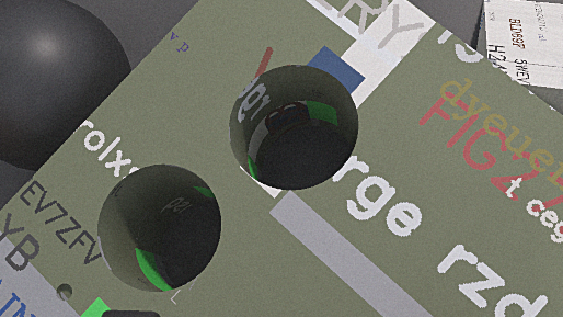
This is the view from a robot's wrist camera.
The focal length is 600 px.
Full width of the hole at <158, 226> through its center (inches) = 1.6
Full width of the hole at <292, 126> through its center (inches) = 1.6
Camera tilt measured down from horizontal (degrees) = 73
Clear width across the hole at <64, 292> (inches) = 0.2
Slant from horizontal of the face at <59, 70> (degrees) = 36
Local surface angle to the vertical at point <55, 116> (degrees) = 40
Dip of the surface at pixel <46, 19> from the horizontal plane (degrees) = 36
